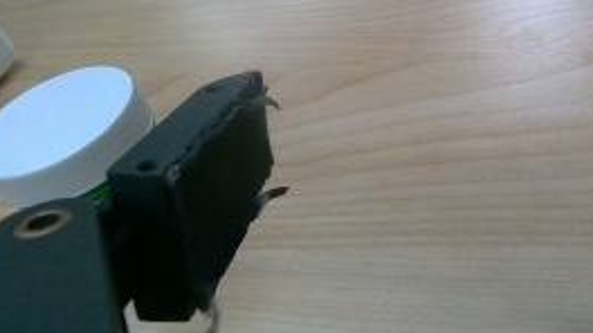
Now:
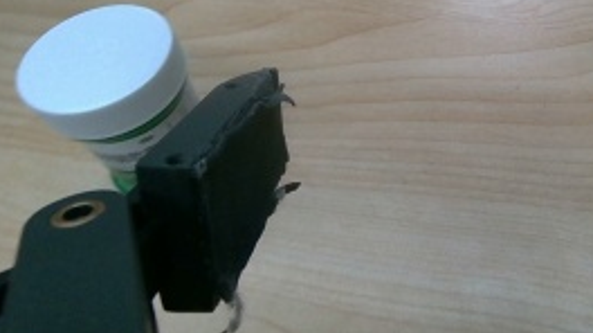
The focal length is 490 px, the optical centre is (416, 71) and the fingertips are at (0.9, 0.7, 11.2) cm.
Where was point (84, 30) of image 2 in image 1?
[52, 91]
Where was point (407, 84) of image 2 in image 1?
[406, 128]
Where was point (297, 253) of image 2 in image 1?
[284, 327]
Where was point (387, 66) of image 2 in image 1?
[384, 113]
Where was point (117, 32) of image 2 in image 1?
[82, 92]
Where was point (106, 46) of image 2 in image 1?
[69, 105]
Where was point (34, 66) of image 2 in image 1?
out of view
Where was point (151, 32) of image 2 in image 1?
[114, 88]
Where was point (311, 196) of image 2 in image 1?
[300, 260]
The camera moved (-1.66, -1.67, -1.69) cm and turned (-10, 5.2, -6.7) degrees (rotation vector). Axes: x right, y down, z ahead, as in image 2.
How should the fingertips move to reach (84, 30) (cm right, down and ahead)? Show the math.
Match in image 1: (52, 91)
Lens distortion: small
Corrected for the turn = (52, 91) rotated by (10, -5.2, 6.7) degrees = (-24, -46)
Disparity in x = -24 - 84 = -108 px
Pixels from centre = -24 - 416 = -440 px
Depth = (focal length × move right - pixels from centre × move ahead) / disparity = (490 × (-1.66) - (-440) × (-1.69)) / (-108) = (-813.4 - 743.6) / (-108) = -1557 / (-108) = 14.4 cm
Right of the camera = (x - centre x) × depth / focal length = (84 - 416) × 14.4 / 490 = -9.8 cm
Down from the camera = (y - centre y) × depth / focal length = (30 - 71) × 14.4 / 490 = -1.2 cm
Offset = (right, down, depth) - fingertips = (-9.8, -1.2, 14.4) - (0.9, 0.7, 11.2) = (-10.7, -1.9, 3.2) cm
Between the fingers? no
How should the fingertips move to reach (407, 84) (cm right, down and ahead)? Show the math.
Match in image 1: (406, 128)
Lens distortion: small
Corrected for the turn = (406, 128) rotated by (10, -5.2, 6.7) degrees = (360, 38)
Disparity in x = 360 - 407 = -47 px
Pixels from centre = 360 - 416 = -56 px
Depth = (focal length × move right - pixels from centre × move ahead) / disparity = (490 × (-1.66) - (-56) × (-1.69)) / (-47) = (-813.4 - 94.64) / (-47) = -908.04 / (-47) = 19.3 cm
Right of the camera = (x - centre x) × depth / focal length = (407 - 416) × 19.3 / 490 = -0.4 cm
Down from the camera = (y - centre y) × depth / focal length = (84 - 71) × 19.3 / 490 = 0.5 cm
Offset = (right, down, depth) - fingertips = (-0.4, 0.5, 19.3) - (0.9, 0.7, 11.2) = (-1.3, -0.2, 8.1) cm
Between the fingers? no
